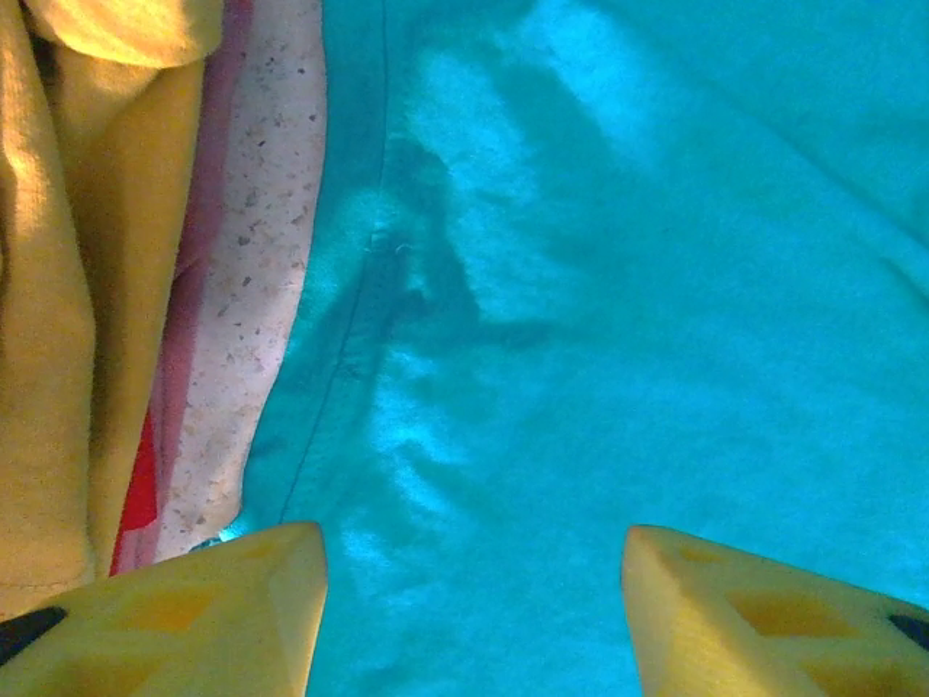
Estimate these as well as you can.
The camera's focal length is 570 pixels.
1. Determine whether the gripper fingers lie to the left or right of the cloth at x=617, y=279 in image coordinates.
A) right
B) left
B
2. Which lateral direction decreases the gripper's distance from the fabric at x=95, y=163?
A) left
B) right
A
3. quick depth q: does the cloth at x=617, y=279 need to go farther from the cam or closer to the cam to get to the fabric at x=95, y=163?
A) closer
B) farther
A
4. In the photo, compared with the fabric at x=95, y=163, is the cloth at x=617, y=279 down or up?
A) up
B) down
B
